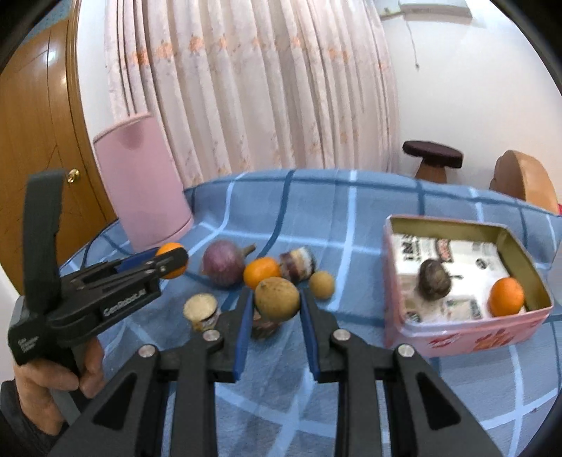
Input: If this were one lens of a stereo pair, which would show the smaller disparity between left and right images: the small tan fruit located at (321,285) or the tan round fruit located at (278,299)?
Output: the small tan fruit
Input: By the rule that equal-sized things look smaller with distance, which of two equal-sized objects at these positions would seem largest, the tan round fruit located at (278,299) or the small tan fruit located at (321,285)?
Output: the tan round fruit
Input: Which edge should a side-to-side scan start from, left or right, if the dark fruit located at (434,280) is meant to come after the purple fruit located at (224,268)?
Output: left
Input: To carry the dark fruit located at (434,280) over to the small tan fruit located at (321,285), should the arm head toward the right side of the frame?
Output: no
